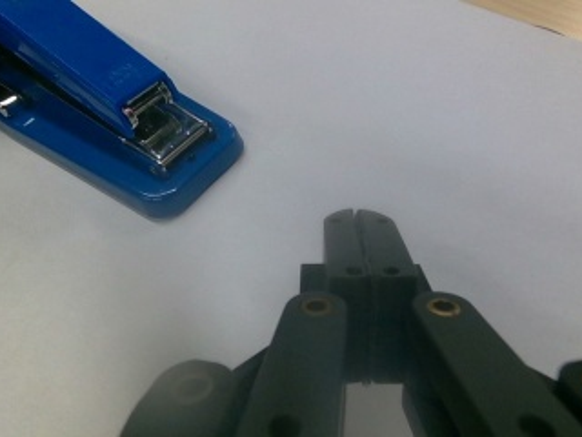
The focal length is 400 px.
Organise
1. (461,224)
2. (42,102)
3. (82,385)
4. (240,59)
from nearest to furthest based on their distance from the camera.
(82,385) → (461,224) → (42,102) → (240,59)

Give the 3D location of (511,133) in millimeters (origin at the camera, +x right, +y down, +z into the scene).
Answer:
(97, -37, 166)

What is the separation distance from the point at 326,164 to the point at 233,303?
6.7cm

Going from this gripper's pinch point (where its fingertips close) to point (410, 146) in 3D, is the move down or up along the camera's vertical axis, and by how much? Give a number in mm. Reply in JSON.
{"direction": "up", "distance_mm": 37}

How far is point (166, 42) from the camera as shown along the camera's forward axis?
214 millimetres

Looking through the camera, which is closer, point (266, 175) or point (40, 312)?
point (40, 312)

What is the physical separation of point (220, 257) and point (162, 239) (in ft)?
0.076

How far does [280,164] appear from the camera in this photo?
0.163 m

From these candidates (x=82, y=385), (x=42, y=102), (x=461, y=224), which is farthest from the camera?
(x=42, y=102)

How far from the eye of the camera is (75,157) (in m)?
0.158

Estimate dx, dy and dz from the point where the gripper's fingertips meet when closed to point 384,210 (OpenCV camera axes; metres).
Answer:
(0.019, -0.009, 0.037)

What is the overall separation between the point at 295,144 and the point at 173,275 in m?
0.073

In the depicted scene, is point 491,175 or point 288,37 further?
point 288,37

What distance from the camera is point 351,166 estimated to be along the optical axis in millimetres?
161

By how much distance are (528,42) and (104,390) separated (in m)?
0.247

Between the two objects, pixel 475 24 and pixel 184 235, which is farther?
pixel 475 24

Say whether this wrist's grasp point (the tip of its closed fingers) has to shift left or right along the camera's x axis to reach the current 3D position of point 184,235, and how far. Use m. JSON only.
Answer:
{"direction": "left", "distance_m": 0.055}

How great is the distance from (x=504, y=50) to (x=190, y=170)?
0.173m

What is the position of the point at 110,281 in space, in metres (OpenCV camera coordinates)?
(-0.061, 0.021, 0.137)

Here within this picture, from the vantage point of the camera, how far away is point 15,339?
0.420ft

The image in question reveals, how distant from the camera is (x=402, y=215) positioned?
0.480 feet

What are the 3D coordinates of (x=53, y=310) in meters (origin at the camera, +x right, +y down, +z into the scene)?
(-0.076, 0.030, 0.133)

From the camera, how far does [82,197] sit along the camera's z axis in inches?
6.22

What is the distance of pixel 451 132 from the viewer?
6.63 inches

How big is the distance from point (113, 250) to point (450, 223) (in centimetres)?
12.2

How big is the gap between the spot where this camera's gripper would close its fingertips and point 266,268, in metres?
0.038

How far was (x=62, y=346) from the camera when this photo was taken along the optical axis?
12.6cm
